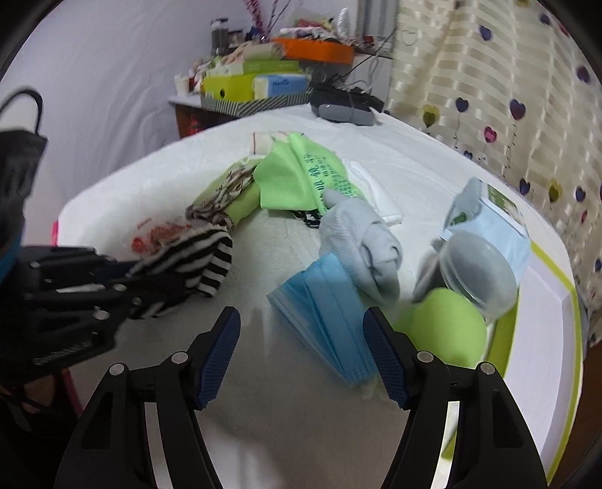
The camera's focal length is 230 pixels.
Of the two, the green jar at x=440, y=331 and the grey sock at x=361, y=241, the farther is the grey sock.
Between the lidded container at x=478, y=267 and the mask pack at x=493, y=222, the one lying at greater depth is the mask pack.
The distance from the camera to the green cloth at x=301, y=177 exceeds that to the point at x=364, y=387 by 0.07 m.
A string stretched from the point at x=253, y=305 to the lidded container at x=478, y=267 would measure 0.16 m.
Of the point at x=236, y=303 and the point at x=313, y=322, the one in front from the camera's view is the point at x=313, y=322.
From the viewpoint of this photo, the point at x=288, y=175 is 0.19 m away.
